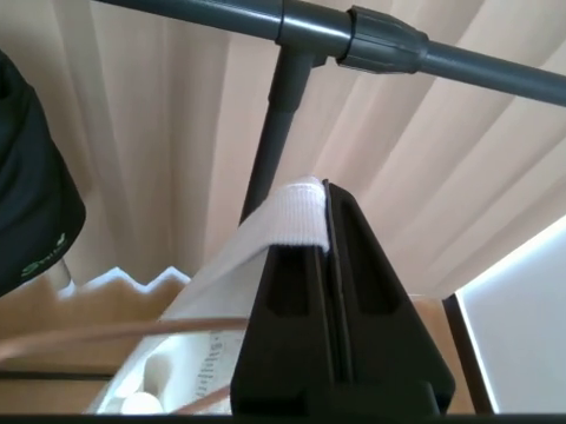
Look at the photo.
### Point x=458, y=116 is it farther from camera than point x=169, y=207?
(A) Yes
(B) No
B

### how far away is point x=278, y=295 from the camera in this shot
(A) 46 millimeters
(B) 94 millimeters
B

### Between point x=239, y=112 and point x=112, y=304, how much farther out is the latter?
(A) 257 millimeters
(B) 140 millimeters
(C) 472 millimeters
C

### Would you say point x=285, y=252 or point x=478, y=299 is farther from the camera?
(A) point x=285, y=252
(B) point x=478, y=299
B

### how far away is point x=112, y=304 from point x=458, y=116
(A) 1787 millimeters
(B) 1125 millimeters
B

